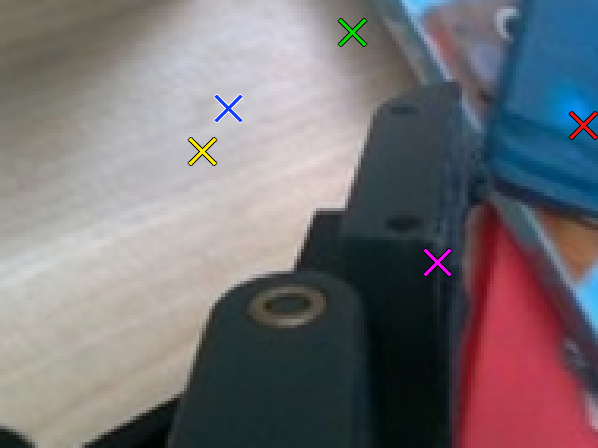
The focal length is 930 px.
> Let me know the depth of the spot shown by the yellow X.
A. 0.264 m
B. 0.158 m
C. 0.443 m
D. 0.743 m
B
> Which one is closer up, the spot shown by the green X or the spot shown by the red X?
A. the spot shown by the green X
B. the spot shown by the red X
B
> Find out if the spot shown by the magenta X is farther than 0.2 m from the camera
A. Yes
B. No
B
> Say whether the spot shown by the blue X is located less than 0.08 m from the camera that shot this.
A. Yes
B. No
B
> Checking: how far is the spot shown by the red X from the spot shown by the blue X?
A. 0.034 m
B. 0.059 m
B
